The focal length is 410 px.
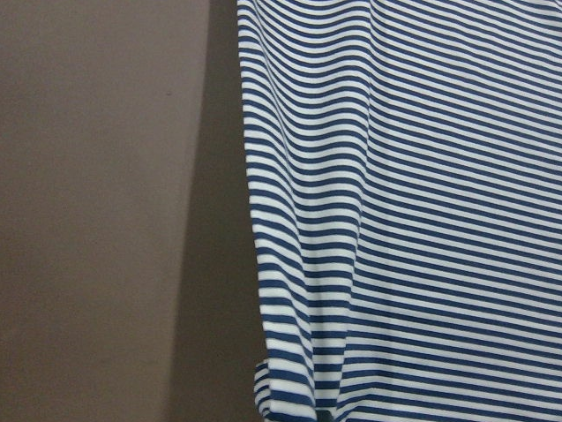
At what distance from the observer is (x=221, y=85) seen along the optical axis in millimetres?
226

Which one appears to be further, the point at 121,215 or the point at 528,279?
the point at 528,279

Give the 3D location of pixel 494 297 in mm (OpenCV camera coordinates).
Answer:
(124, 51, 238)

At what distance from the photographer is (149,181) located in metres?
0.210

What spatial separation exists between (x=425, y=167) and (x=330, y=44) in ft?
0.304

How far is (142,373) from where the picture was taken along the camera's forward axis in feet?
0.640

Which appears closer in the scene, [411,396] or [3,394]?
[3,394]

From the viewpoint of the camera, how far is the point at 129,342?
19.6 cm

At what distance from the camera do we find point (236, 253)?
21.3cm

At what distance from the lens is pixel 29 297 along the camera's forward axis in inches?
7.51

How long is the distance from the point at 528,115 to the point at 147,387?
28.5cm

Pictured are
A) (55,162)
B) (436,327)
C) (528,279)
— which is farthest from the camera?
(528,279)

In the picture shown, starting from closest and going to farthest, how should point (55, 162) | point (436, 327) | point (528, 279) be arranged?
point (55, 162) < point (436, 327) < point (528, 279)

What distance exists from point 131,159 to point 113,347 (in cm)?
9.3

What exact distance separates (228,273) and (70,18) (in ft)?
0.514

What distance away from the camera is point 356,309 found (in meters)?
0.215

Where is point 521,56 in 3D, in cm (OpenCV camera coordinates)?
(16.7, -10.7, 28.4)

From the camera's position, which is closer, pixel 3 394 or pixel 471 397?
pixel 3 394

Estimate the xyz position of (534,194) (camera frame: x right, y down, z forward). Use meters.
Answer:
(0.162, -0.010, 0.262)

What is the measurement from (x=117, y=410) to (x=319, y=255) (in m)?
0.119

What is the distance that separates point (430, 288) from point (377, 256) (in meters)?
0.036

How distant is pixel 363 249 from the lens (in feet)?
0.747

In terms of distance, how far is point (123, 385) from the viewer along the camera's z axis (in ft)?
0.631
